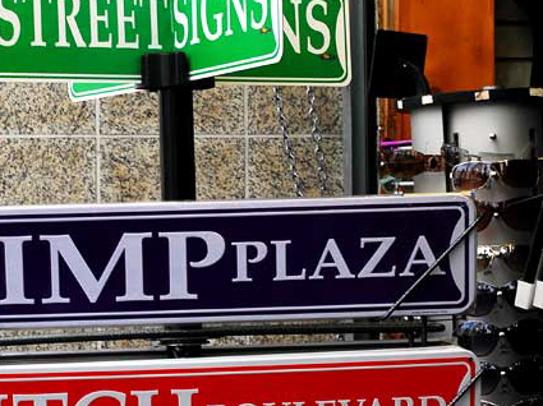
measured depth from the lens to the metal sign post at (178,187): 1.92 m
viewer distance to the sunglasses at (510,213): 3.06 m
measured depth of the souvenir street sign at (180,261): 1.73 m
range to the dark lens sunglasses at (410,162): 3.22 m
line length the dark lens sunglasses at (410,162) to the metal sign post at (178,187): 1.36 m
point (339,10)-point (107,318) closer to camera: point (107,318)
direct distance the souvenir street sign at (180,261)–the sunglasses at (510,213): 1.45 m
